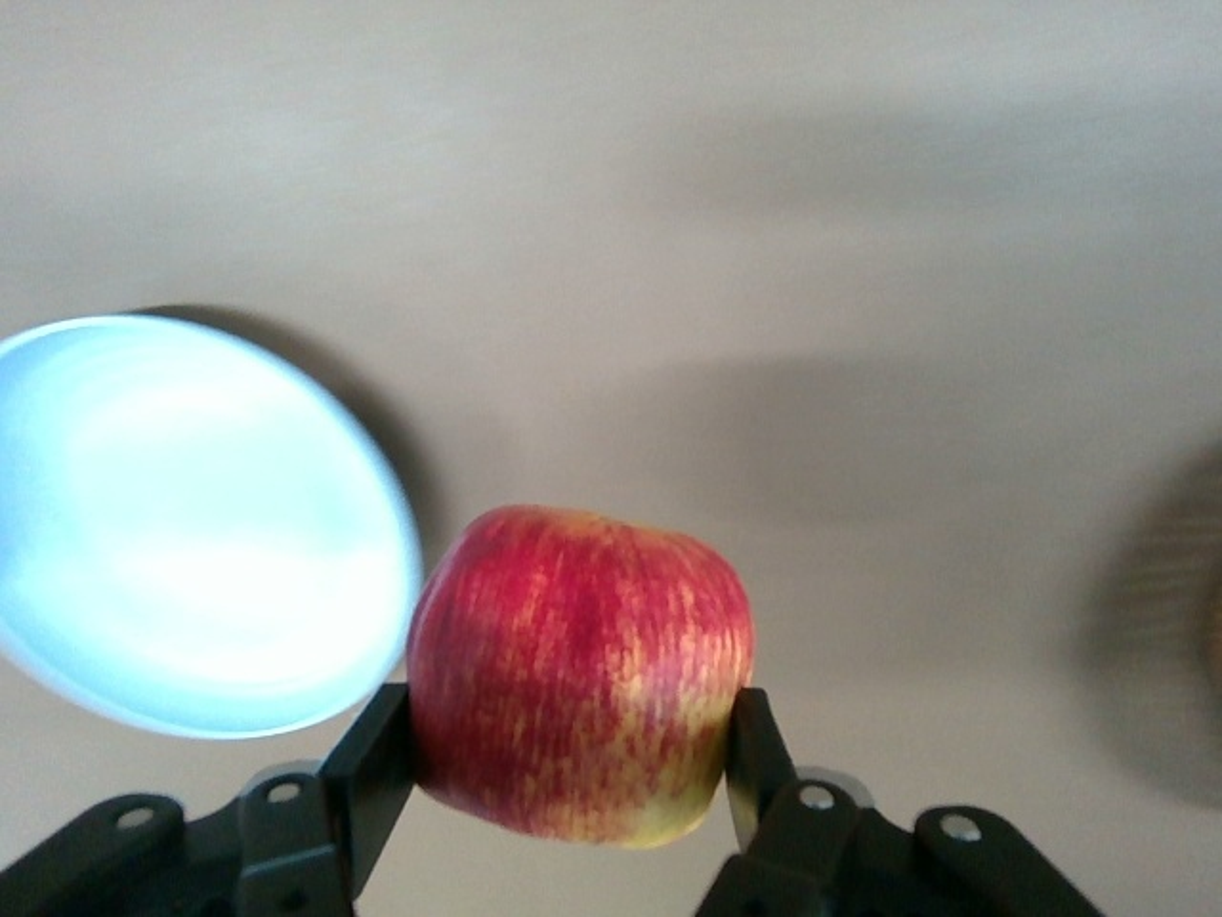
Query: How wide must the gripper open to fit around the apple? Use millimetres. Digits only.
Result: 61
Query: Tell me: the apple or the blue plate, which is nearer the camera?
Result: apple
